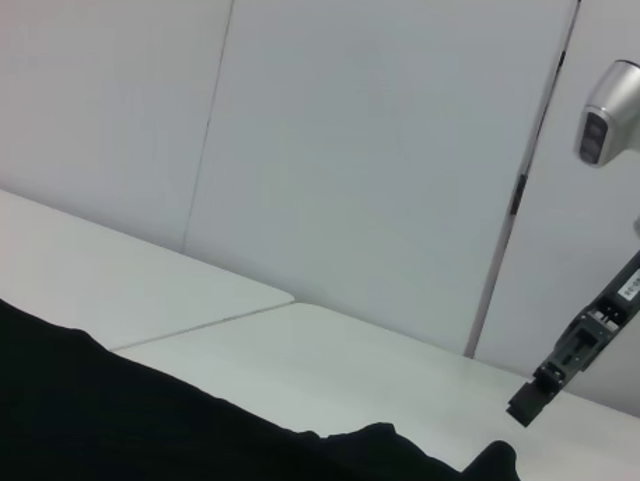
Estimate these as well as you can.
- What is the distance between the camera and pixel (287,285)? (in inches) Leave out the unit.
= 39.9
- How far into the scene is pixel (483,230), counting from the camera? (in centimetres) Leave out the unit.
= 92.0
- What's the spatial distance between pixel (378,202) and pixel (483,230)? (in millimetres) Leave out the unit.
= 120
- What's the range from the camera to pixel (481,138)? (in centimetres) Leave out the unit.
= 91.6
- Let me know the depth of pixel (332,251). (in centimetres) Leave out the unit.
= 98.8
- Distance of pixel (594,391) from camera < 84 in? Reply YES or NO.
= YES
